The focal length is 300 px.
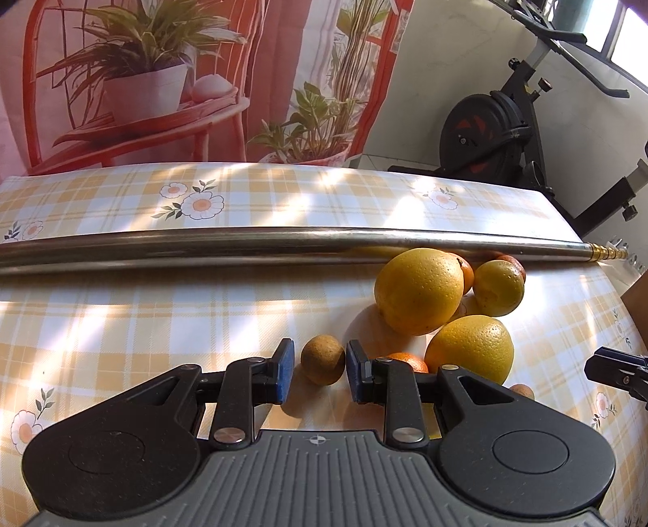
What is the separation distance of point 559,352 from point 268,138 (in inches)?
26.33

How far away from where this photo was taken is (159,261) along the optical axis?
18.2 centimetres

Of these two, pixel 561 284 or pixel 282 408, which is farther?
pixel 561 284

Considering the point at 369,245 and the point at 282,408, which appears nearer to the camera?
the point at 282,408

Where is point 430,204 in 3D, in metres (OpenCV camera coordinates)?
(0.127, -0.078, 0.320)

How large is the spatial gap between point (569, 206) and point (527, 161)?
0.273m

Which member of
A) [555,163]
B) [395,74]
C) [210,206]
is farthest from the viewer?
[395,74]

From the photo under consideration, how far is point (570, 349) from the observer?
8.74 inches

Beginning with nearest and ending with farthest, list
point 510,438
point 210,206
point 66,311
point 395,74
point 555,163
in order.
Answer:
1. point 510,438
2. point 66,311
3. point 210,206
4. point 555,163
5. point 395,74

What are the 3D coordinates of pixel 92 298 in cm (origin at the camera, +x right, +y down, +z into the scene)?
(-15.6, 1.7, 16.7)

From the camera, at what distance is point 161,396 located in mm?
78

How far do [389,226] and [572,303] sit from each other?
25.1cm

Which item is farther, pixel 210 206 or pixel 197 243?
pixel 210 206

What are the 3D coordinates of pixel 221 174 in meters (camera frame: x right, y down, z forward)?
(-0.098, -0.101, 0.285)

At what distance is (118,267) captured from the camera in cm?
17.5

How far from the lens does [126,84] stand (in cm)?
31.4

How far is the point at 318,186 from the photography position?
0.298 m

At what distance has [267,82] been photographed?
0.521m

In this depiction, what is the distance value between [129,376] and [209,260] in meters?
0.092

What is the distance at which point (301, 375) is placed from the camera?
17.0 cm

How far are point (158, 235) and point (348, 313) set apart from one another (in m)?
0.139

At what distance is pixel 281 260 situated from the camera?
0.206m

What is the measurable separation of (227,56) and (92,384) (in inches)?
20.45
